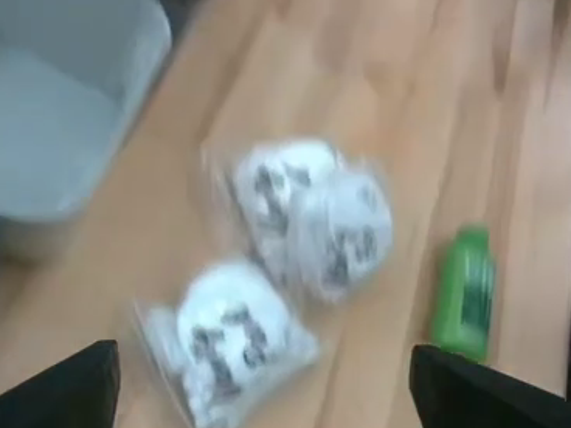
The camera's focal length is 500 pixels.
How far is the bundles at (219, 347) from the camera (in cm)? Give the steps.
Physical size ≈ 7.6 cm
Endpoints: (174, 383), (282, 297)
Size in pixels = √((282 - 174)² + (383 - 297)²) = 138 px
Distance = focal length · physical size / size in pixels = 500 · 7.6 / 138 = 27.5 cm
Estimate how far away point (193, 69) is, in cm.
34.9
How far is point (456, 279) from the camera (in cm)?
33.8
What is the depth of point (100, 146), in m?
0.31
